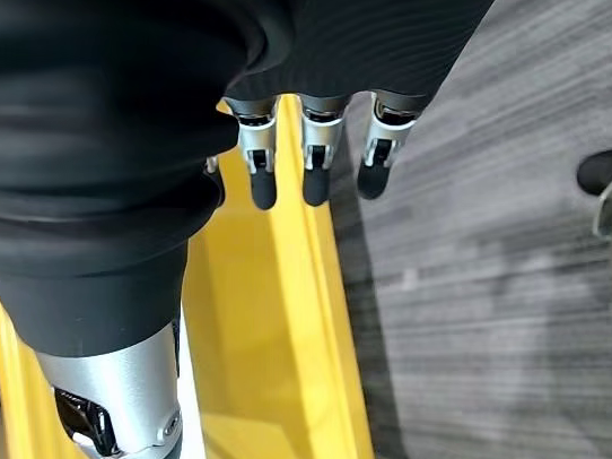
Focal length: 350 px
How far away does the surface at column 489, row 230 sit from the point where this was shot (centimetres)? No need to be exact. -> 55 cm
If you measured from the camera, would the surface at column 320, row 442 or the surface at column 433, row 270 be closer? -> The surface at column 320, row 442
What distance is the surface at column 483, row 188 from the camera at (centimetres)? No need to be exact. -> 56 cm
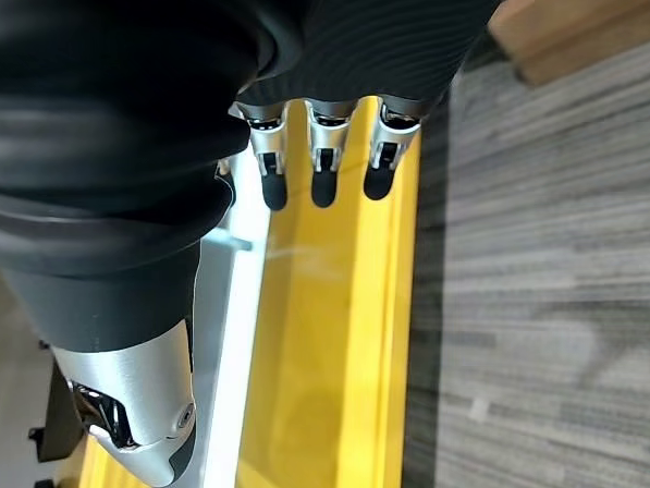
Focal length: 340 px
How far away does the surface at column 483, row 245 sit from the point where this was shot (centimetres)? No need to be exact. -> 64 cm
If you measured from the camera, would the surface at column 642, row 92 or the surface at column 138, row 449 be closer? -> The surface at column 138, row 449
What distance is the surface at column 135, row 404 from the camera at (centimetres)? No need to be exact. -> 8 cm
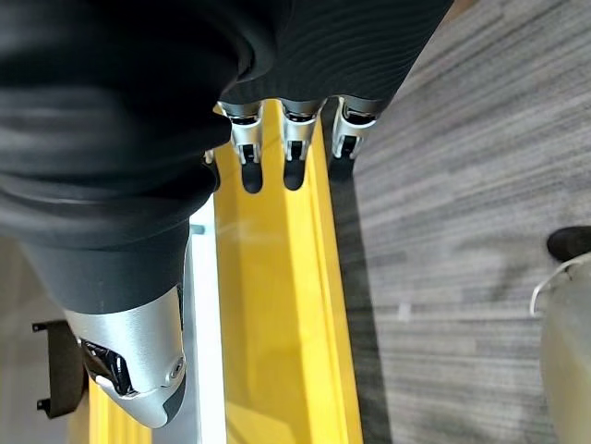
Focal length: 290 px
How far away does the surface at column 175, row 380 sit from the point where this was shot (centimetres)? No need to be exact. -> 10 cm
If you measured from the camera, would the surface at column 367, row 184 or the surface at column 440, row 180 be closer? -> The surface at column 440, row 180
What distance is the surface at column 260, row 376 from the camera at (centimetres)? No need to be exact. -> 67 cm
